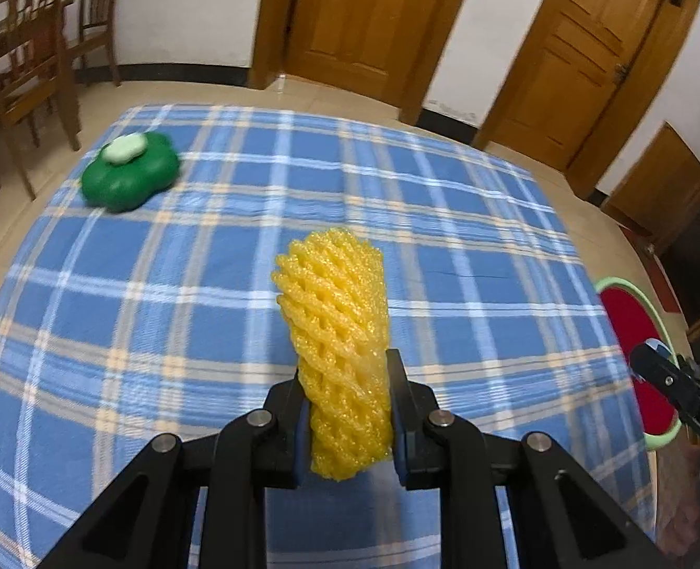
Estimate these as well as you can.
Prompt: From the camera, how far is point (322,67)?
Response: 164.1cm.

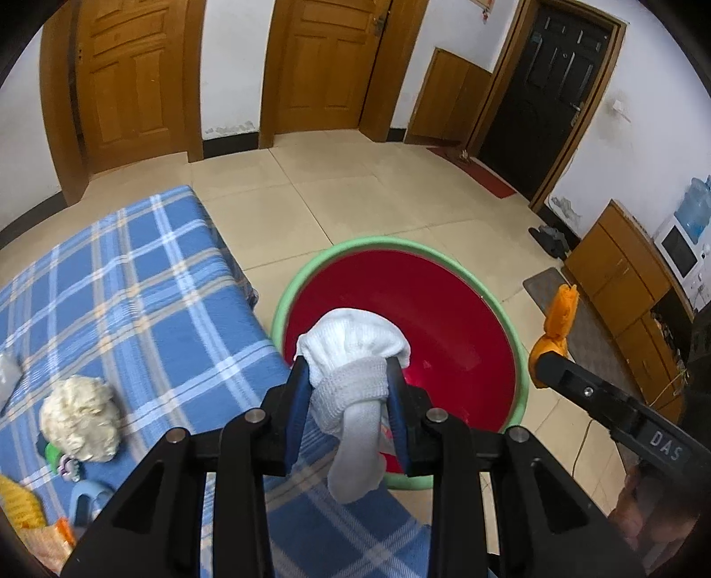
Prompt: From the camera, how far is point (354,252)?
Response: 28.0cm.

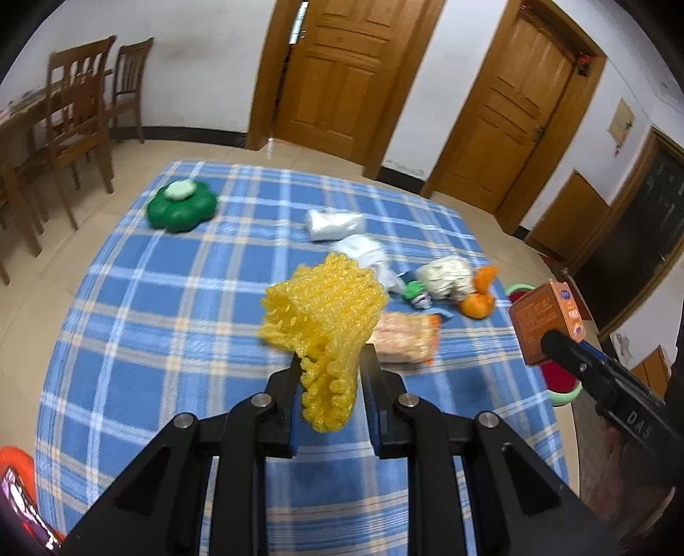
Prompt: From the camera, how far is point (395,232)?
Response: 37.4cm.

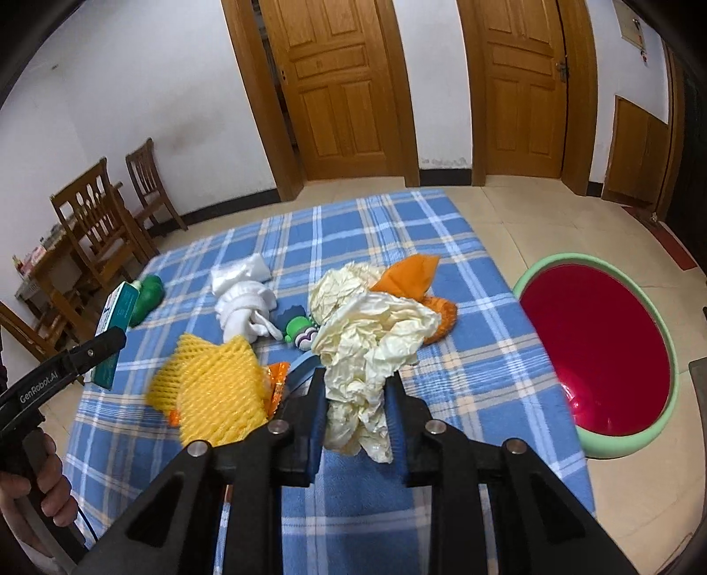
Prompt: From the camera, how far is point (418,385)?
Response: 18.4cm.

